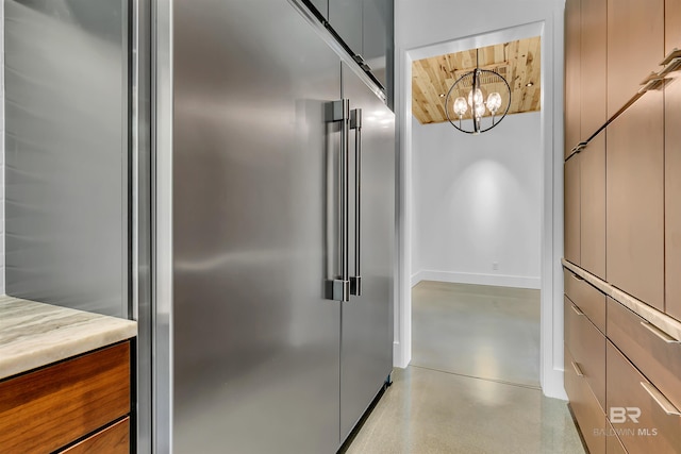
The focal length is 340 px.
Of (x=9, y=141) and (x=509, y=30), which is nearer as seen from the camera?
(x=9, y=141)

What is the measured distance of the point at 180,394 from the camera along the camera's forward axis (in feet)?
2.54

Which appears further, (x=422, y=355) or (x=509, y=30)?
(x=422, y=355)

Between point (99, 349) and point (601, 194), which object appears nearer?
point (99, 349)

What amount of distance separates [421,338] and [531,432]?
146cm

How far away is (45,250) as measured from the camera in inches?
34.7

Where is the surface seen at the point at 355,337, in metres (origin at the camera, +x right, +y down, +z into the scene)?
(0.08, 0.55, 1.70)

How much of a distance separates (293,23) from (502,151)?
5.44m

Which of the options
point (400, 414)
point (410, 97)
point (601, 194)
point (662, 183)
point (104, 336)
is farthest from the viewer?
point (410, 97)

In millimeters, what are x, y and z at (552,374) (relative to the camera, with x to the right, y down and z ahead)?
(1354, 943, 2197)

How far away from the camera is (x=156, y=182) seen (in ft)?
2.49

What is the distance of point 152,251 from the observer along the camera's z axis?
0.76 meters

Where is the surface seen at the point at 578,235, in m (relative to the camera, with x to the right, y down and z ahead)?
(1.22, 0.04, 1.76)

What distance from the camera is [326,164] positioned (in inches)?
54.6

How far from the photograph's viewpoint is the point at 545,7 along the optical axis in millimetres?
2225

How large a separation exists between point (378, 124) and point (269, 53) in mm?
1043

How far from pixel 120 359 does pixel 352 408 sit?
125cm

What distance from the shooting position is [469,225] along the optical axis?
19.6ft

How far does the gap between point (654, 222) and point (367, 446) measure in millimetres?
1525

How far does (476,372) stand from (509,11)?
99.8 inches

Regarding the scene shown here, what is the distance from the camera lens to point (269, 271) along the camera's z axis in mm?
1062

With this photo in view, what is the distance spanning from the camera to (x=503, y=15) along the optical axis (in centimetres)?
232

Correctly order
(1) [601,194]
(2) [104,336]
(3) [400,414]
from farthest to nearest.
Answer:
(3) [400,414], (1) [601,194], (2) [104,336]
